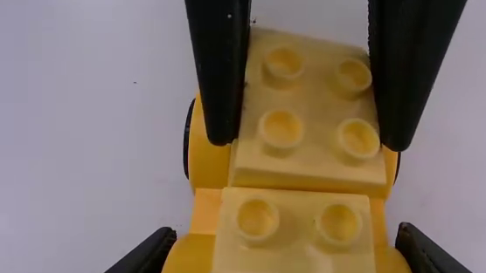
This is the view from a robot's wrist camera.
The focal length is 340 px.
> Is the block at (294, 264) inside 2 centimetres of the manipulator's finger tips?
no
